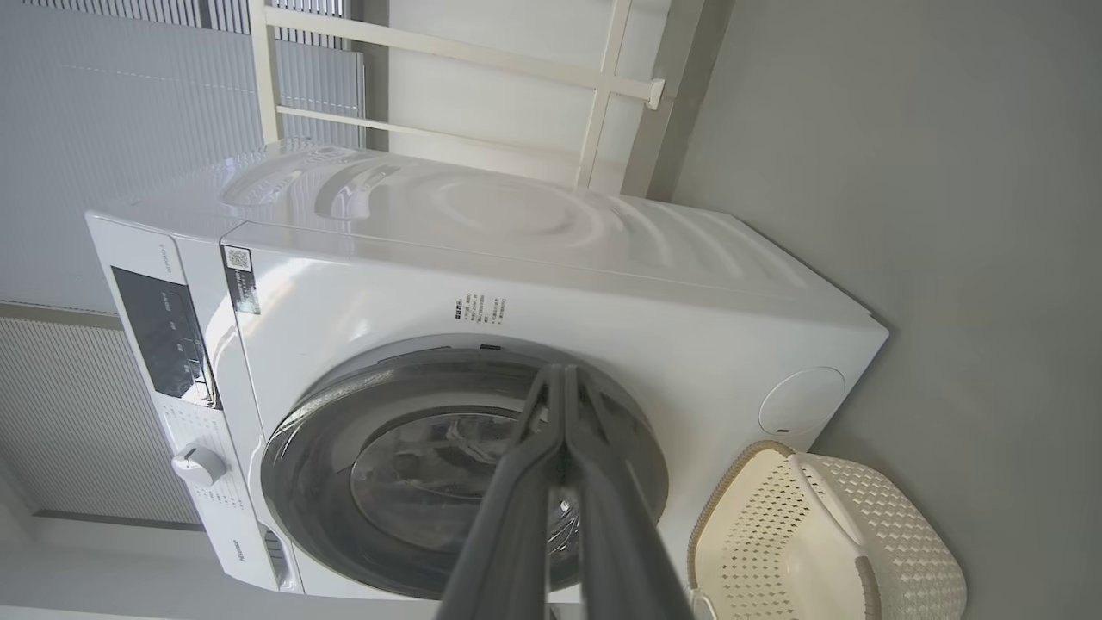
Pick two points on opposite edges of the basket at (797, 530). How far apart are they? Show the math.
Physical size ≈ 25.2 cm
Edge pixels: (694, 530), (932, 530)
Size in pixels = 932 - 694 = 238 px
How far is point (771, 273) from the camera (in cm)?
50.8
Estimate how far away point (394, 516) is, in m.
0.541
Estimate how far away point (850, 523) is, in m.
0.346
